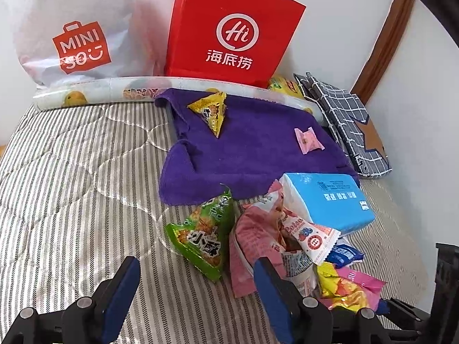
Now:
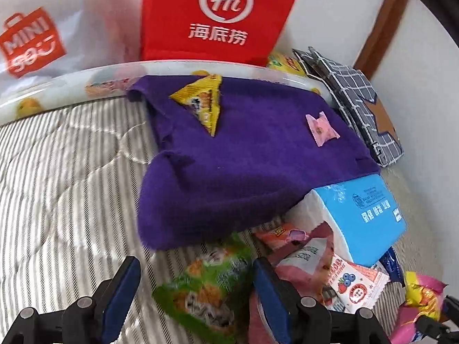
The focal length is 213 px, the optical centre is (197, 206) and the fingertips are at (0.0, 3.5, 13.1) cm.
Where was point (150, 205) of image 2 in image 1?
[169, 175]
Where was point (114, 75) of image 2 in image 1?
[147, 85]
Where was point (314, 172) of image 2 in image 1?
[295, 170]
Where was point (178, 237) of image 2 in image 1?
[186, 196]
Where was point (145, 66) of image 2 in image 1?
[170, 80]
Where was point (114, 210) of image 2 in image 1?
[141, 178]
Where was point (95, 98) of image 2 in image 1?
[129, 101]
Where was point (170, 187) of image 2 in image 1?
[185, 165]
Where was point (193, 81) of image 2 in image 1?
[206, 96]
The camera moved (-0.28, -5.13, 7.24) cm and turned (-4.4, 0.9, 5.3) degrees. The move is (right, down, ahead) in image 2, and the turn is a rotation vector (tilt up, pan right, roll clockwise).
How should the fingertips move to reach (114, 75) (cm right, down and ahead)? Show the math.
Same point in image 1: (147, 85)
Lens distortion: too large to triangulate
Estimated depth ≈ 22.1 cm
Right of the camera ≈ -10.6 cm
Down from the camera ≈ -16.9 cm
From the fingertips = (right, down, depth) - fingertips = (-10.6, -16.9, 22.1) - (0.0, 3.5, 13.1) = (-10.6, -20.4, 9.0) cm
Would closing now pinch that exact spot? no
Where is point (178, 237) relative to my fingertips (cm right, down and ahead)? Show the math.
Same point in image 1: (186, 196)
Lens distortion: small
With the camera's turn undone = (186, 196) rotated by (4.4, -0.9, -5.3) degrees = (181, 181)
Parallax in y = 181 - 237 = -56 px
Pixels from centre = 181 - 206 = -25 px
Depth = (focal length · move down - pixels from centre · move ahead) / parallax = (213 · (-5.13) - (-25) · 7.24) / (-56) = (-1092.69 - (-181)) / (-56) = -911.69 / (-56) = 16.3 cm
Right of the camera = (x - centre x) · depth / focal length = (178 - 197) · 16.3 / 213 = -1.5 cm
Down from the camera = (y - centre y) · depth / focal length = (237 - 206) · 16.3 / 213 = 2.4 cm
From the fingertips = (right, down, depth) - fingertips = (-1.5, 2.4, 16.3) - (0.0, 3.5, 13.1) = (-1.5, -1.1, 3.2) cm
Would closing now pinch that exact spot? no
